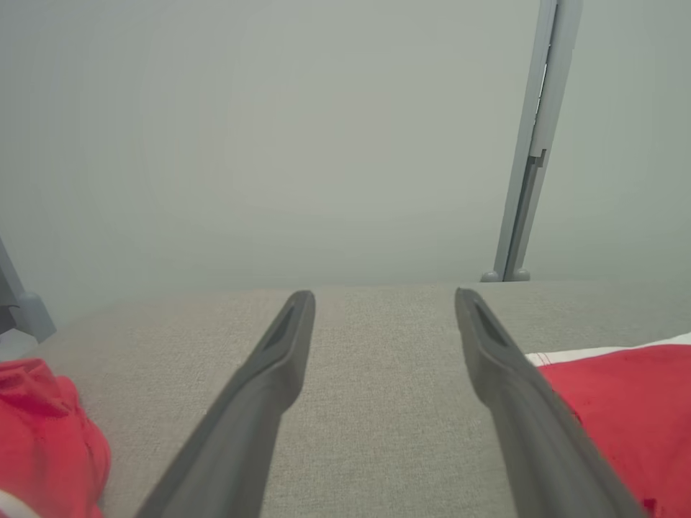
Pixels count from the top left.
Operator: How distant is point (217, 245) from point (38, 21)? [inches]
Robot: 16.4 in
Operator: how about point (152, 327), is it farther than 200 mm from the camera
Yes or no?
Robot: yes
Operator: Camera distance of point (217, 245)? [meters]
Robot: 0.723 m
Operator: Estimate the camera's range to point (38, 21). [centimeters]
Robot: 56.4 cm
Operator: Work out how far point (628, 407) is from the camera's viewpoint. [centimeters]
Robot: 19.1 cm
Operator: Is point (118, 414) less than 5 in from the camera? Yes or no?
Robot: no
